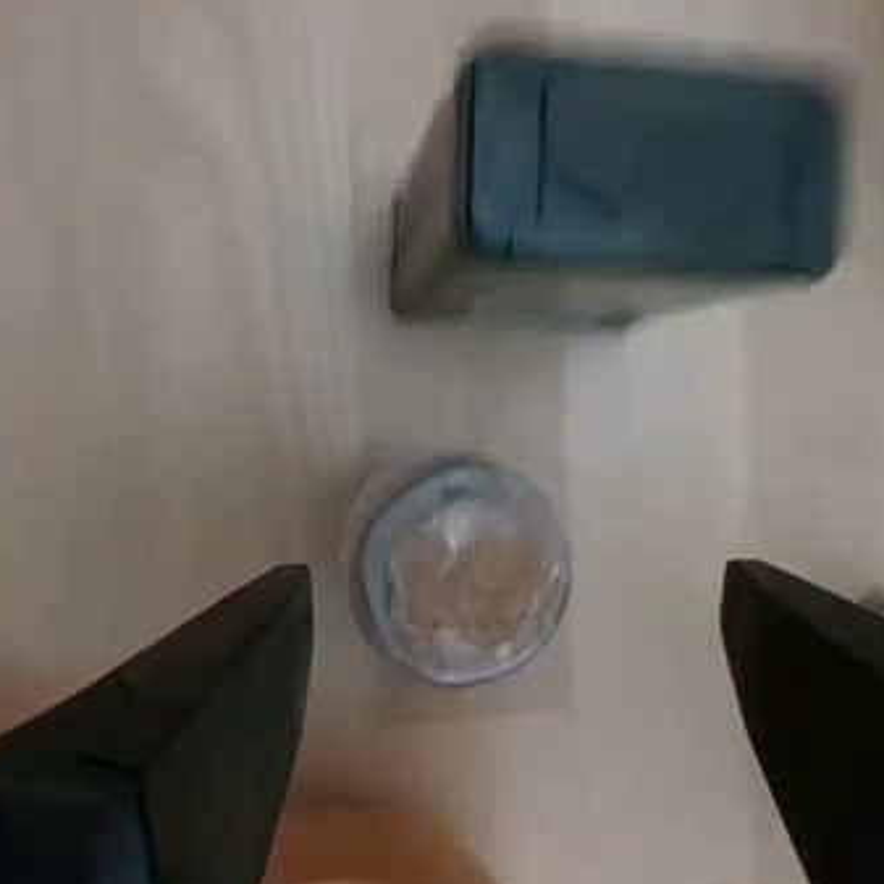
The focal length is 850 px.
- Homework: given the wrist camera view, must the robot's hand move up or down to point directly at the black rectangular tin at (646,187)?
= up
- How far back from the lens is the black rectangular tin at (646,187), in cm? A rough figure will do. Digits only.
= 12
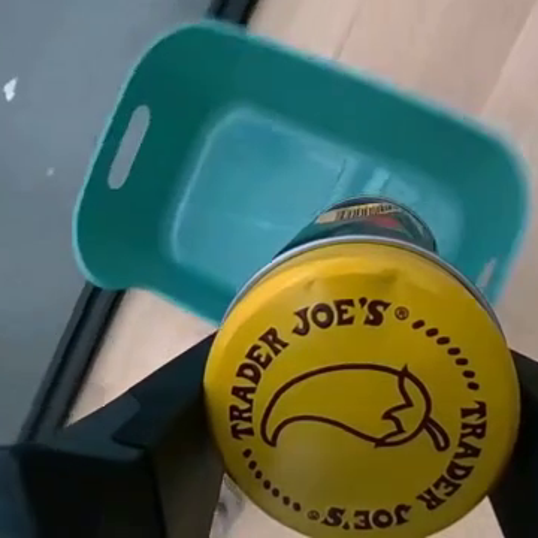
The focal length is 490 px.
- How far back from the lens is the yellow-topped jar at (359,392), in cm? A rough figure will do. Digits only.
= 7
